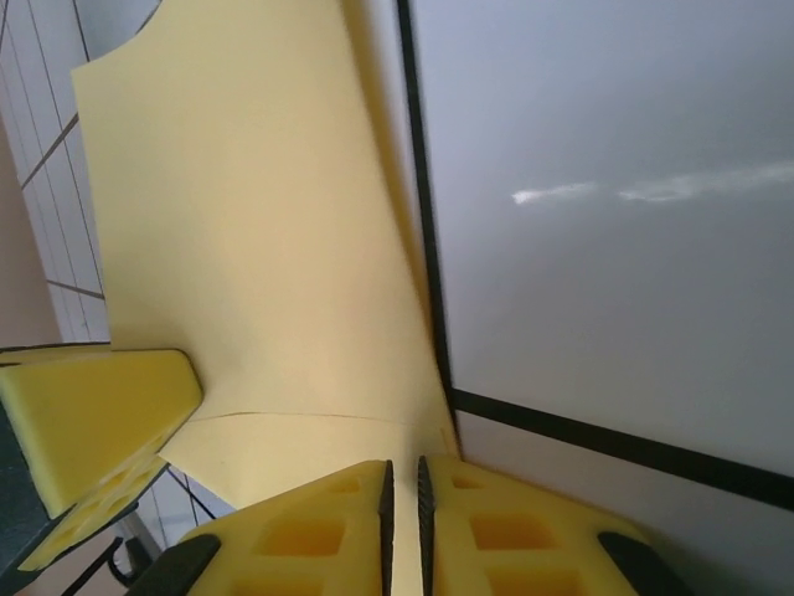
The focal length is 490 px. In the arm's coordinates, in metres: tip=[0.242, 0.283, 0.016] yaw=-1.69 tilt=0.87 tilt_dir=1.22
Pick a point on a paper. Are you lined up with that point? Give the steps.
Paper: at (254, 260)
Spot straight below the gripper: (414, 480)
Gap right in the picture ~ -0.050 m
Gap up in the picture ~ 0.037 m
Picture right, in the arm's axes = (cos(yaw), sin(yaw)) = (cos(-1.69), sin(-1.69)) = (-0.119, -0.993)
Picture up, in the arm's axes = (-sin(yaw), cos(yaw)) = (0.993, -0.119)
Move = gap right * picture right + gap up * picture up = -0.050 * (-0.119, -0.993) + 0.037 * (0.993, -0.119) = (0.043, 0.045) m
Target = tip + move = (0.242, 0.283) + (0.043, 0.045) = (0.285, 0.328) m
Distance to move = sqrt(0.043**2 + 0.045**2) = 0.062 m
Lined up (within 0.02 m)? 0.062 >= 0.02, so no
